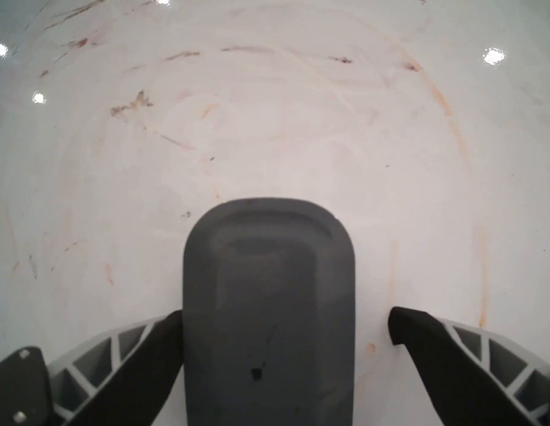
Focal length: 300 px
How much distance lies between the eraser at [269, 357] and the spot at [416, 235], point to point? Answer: 7.5 centimeters.
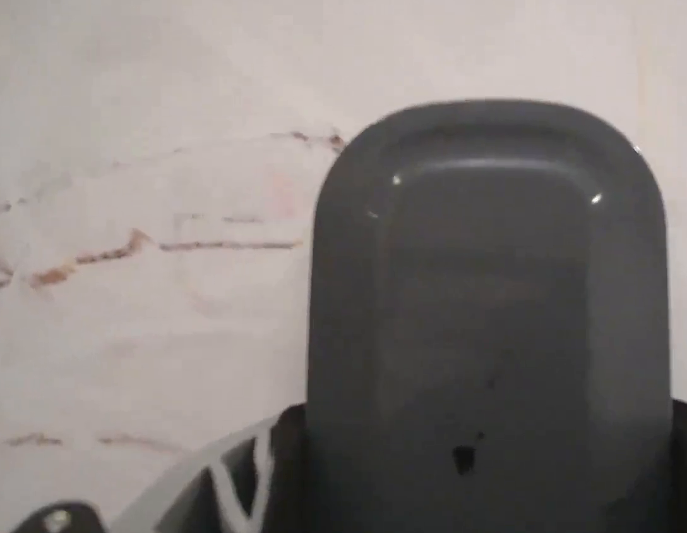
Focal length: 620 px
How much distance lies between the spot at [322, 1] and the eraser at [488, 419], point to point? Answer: 9.8 centimeters.
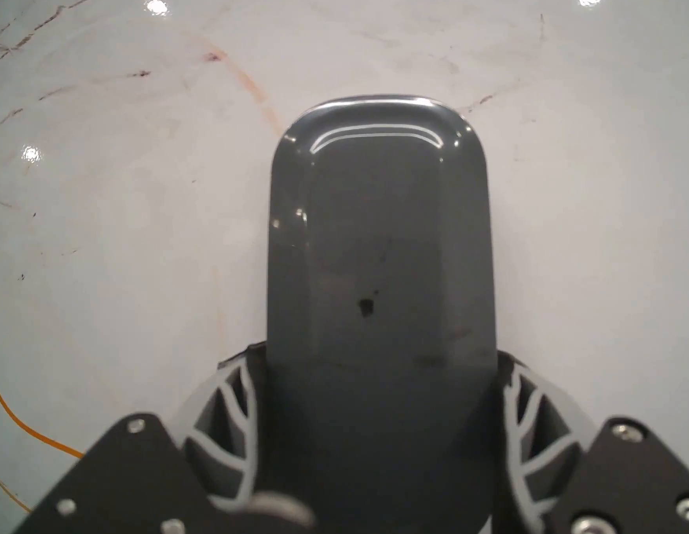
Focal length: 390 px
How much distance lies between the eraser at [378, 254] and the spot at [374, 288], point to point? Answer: 0.9 centimeters.
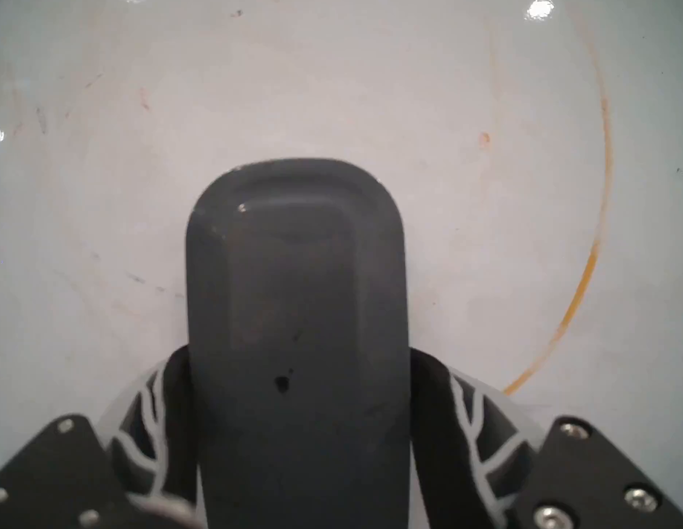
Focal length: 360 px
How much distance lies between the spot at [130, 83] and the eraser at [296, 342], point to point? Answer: 10.5 centimeters.
